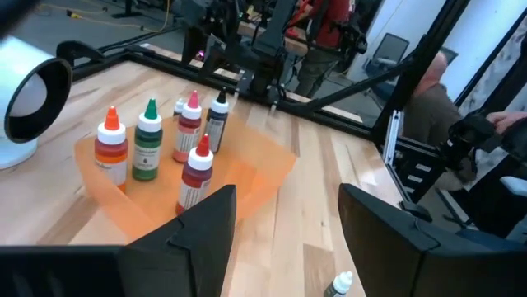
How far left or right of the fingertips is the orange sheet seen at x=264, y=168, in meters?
0.014 m left.

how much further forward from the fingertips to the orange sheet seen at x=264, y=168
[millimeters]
340 mm.

